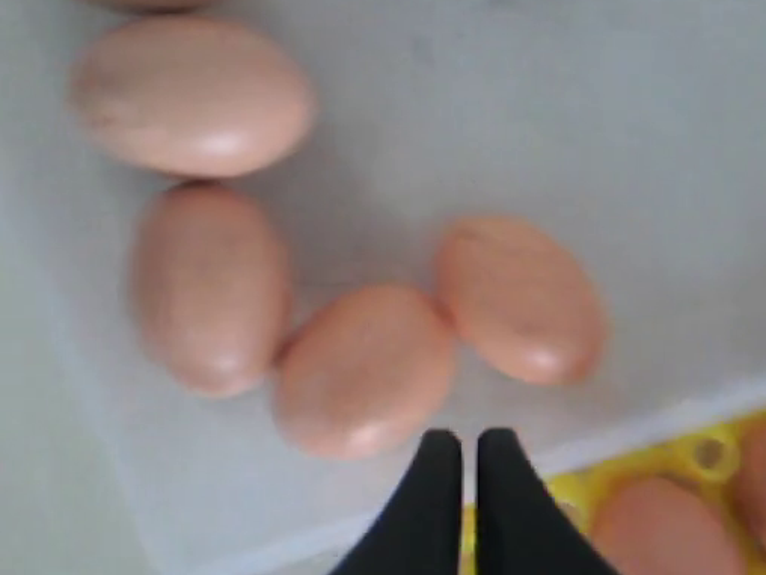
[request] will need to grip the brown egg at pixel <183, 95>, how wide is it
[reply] Looks like 3.9 cm.
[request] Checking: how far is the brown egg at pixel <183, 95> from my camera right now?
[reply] The brown egg at pixel <183, 95> sits about 17.9 cm away.
